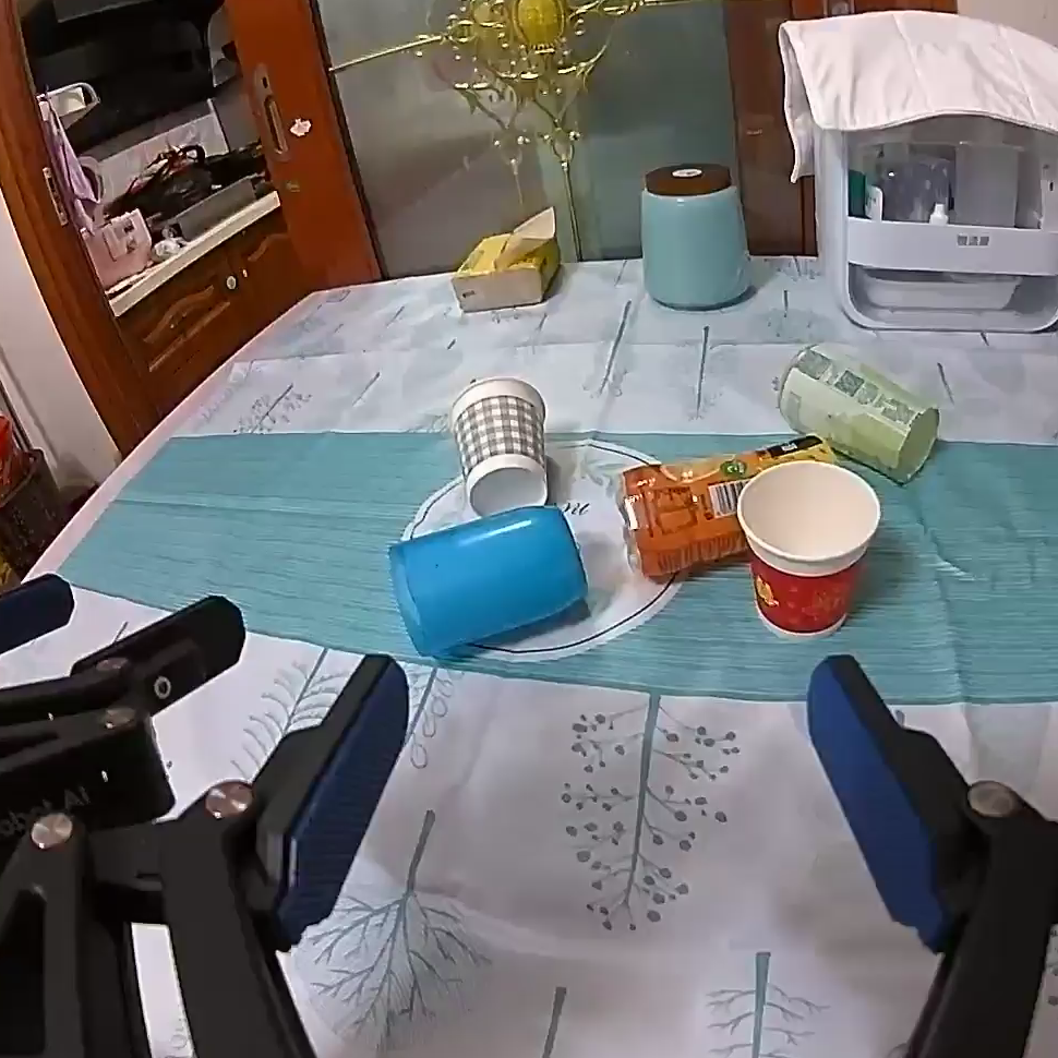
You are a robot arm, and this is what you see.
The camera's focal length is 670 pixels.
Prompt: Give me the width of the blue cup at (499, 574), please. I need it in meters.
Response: 0.064m

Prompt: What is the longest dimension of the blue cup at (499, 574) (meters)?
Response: 0.103m

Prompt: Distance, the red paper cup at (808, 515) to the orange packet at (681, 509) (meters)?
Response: 0.071m

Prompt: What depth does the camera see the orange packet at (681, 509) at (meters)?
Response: 0.358m

